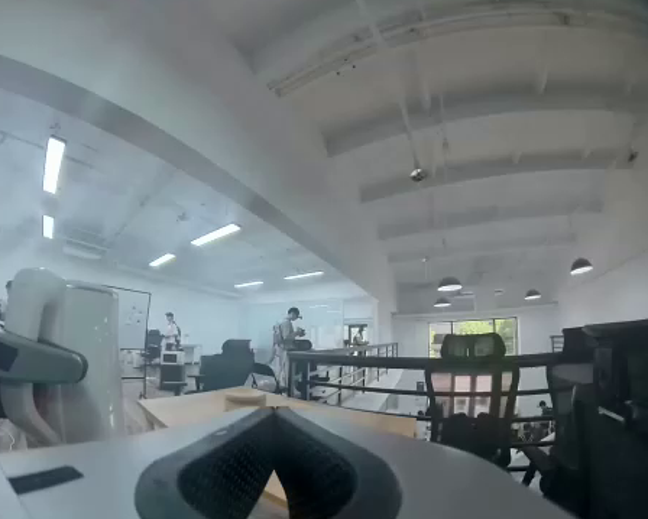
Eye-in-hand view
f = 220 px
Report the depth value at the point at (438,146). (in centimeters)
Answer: 302.9
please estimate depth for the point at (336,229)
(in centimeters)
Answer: 293.3
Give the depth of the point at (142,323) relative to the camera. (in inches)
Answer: 98.4
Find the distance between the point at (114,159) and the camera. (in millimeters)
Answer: 2165
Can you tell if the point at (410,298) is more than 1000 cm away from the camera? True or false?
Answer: False.
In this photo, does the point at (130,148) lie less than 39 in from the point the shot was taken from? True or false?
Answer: False.
